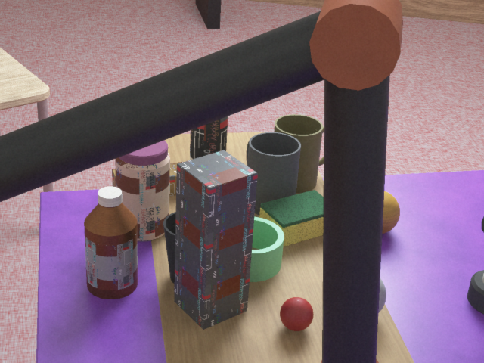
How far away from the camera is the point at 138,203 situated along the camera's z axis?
1.165m

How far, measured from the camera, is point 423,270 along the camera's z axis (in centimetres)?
118.3

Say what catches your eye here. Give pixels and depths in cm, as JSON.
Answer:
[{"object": "box", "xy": [213, 237], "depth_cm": 97.8}, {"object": "jar", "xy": [146, 187], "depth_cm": 115.3}]

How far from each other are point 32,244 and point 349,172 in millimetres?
1910

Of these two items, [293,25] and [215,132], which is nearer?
[293,25]

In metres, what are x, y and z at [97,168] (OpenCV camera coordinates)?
(-0.492, -0.045, 2.802)

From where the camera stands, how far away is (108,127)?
1.956 ft

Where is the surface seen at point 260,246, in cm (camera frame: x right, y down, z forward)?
(2.7, 9.4, 120.2)

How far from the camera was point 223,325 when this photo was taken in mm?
1052

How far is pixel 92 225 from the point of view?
104.2cm

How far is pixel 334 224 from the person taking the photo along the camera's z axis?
64.9 centimetres

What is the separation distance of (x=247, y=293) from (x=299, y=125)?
0.400m

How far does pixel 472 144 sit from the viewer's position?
10.257 feet

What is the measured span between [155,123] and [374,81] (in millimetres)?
158

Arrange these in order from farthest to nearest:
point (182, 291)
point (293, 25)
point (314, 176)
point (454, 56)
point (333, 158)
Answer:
point (454, 56), point (314, 176), point (182, 291), point (333, 158), point (293, 25)

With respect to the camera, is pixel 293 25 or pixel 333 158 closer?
pixel 293 25

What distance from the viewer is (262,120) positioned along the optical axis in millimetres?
3200

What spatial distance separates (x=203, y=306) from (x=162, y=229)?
0.211 meters
